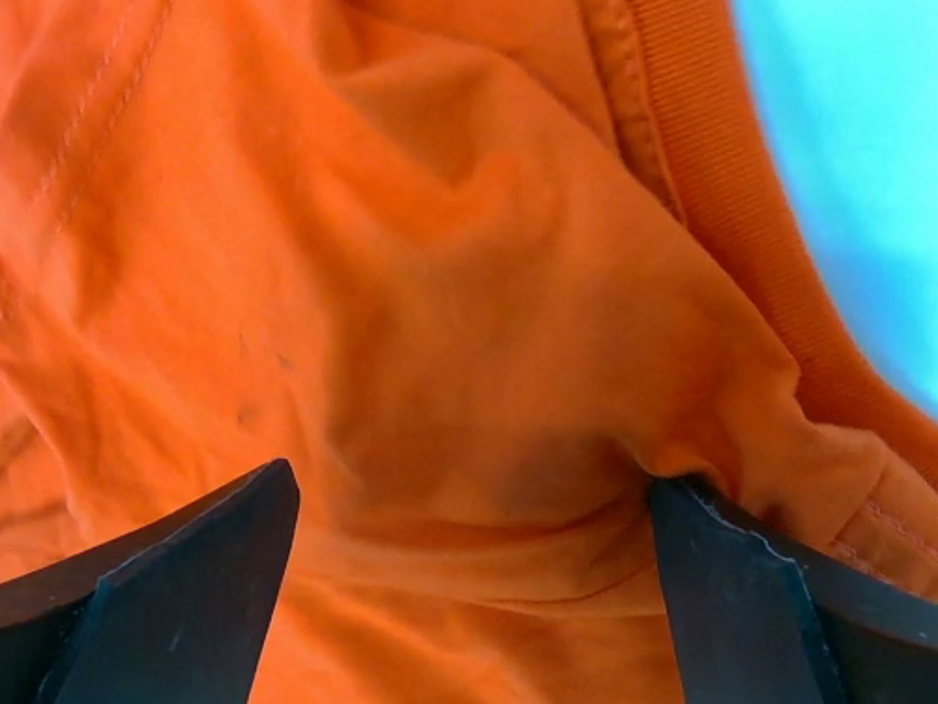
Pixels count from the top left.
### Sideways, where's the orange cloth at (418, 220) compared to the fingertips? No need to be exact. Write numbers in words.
Ten millimetres left.

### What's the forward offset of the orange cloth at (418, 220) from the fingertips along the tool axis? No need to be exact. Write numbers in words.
Thirty-four millimetres.

